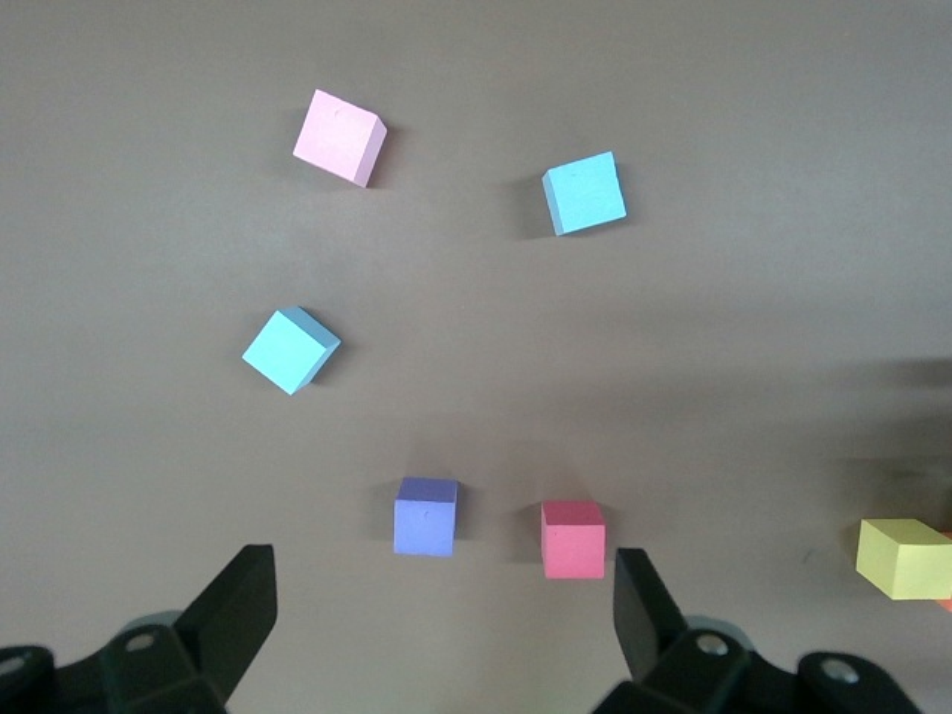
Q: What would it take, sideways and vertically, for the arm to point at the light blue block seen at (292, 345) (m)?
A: Left: 0.172 m / up: 0.045 m.
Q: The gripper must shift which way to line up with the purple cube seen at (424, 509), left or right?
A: Left.
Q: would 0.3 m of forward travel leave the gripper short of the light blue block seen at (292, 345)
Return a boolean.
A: True
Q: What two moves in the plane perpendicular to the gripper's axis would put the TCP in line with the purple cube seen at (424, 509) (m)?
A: Left: 0.047 m / down: 0.122 m.
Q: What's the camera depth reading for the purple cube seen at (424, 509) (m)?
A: 0.585 m.
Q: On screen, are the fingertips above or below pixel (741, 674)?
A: Above.
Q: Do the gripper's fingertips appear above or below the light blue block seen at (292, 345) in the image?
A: Below.
